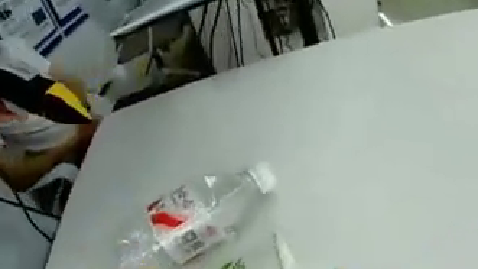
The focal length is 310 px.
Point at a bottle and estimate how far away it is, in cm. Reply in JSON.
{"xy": [201, 213], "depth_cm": 24.0}
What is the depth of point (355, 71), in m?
0.407
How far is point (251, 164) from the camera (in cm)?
33.6
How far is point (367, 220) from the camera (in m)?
0.239
